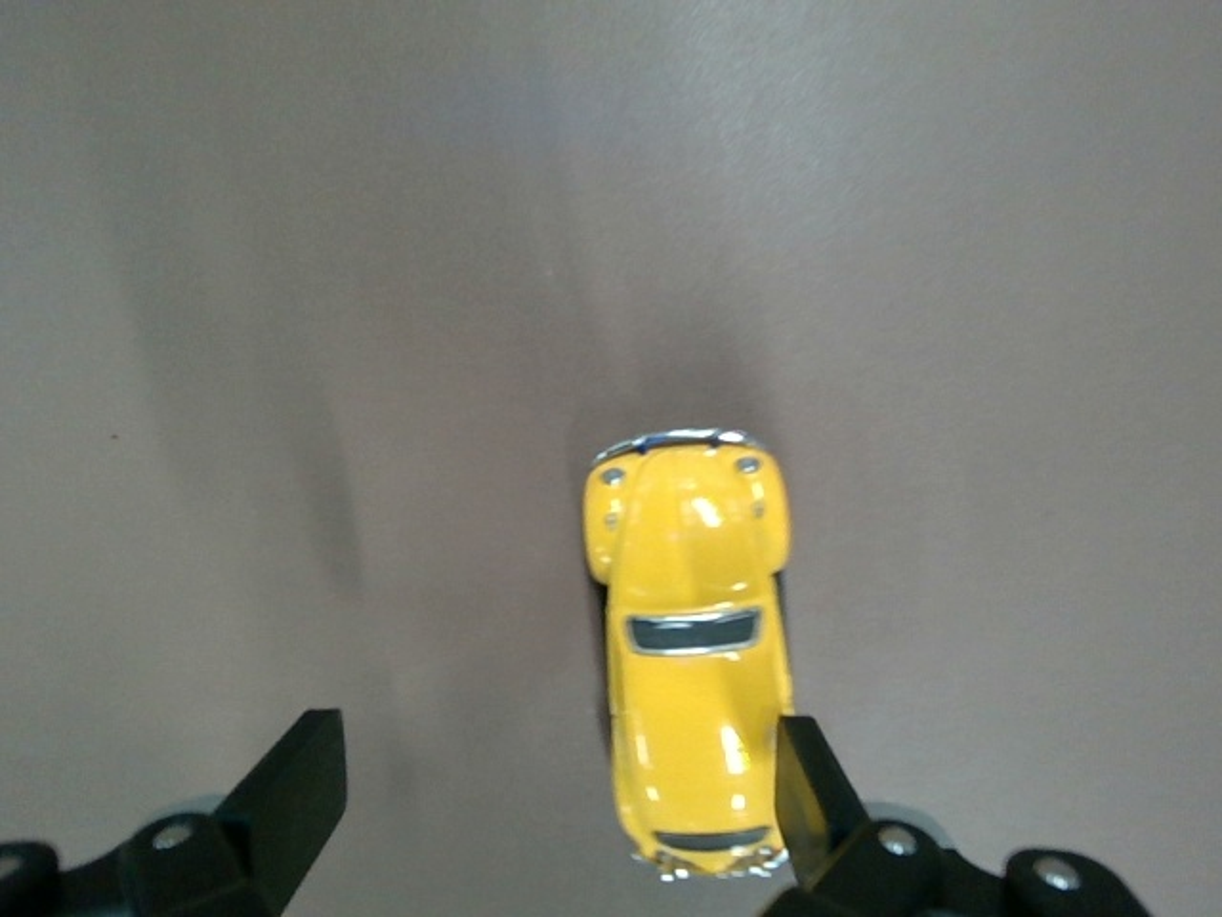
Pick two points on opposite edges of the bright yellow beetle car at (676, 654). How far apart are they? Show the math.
Real span ≈ 3.9 cm
Endpoints: (607, 659), (786, 648)
Span in pixels = √((786 - 607)² + (659 - 648)²) = 179 px
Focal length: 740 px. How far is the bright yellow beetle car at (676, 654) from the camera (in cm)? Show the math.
Depth = focal length × real span / span in pixels = 740 × 3.9 / 179 = 16.1 cm
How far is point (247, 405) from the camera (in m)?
0.187
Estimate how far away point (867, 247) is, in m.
0.175
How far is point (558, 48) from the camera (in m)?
0.173
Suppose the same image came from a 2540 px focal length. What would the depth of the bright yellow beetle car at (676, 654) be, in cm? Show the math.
Depth = focal length × real span / span in pixels = 2540 × 3.9 / 179 = 55.3 cm
